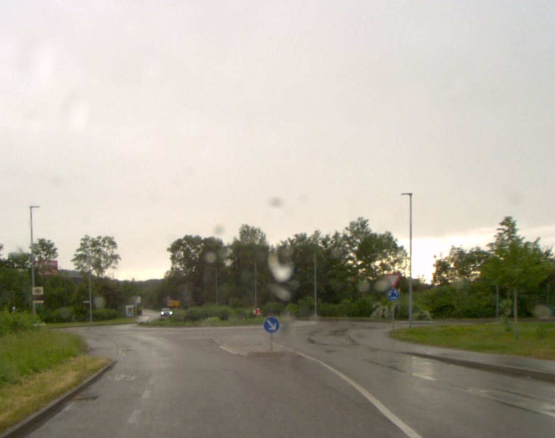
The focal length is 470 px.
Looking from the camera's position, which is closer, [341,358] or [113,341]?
[341,358]

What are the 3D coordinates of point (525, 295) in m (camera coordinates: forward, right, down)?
(50.98, 24.75, 8.17)

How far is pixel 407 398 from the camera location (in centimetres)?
839

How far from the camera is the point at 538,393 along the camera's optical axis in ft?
30.1

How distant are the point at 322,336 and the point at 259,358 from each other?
11430 mm

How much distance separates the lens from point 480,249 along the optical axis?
2474 inches

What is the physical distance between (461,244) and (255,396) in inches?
2408

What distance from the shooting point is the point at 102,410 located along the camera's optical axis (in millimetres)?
7605

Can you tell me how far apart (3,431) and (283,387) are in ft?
18.3

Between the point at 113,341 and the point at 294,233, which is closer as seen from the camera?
the point at 113,341

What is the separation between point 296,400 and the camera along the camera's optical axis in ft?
26.5

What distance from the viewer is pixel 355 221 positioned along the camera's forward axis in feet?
206

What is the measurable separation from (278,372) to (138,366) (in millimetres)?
5320

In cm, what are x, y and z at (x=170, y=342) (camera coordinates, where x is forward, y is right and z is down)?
(2314, -559, 634)

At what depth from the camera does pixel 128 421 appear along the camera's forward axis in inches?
265

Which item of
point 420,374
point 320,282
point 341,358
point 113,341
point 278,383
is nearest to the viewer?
point 278,383

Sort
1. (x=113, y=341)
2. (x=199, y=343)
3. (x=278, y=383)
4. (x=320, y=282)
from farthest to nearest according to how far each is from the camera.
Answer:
(x=320, y=282) > (x=113, y=341) > (x=199, y=343) > (x=278, y=383)

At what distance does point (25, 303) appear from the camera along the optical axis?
207 feet

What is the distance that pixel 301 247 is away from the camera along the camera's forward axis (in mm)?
64286

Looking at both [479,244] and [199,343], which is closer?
[199,343]

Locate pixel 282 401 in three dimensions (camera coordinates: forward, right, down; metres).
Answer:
(8.07, 0.09, 3.27)

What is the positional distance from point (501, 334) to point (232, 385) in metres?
17.1

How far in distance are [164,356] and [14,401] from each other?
10346 mm
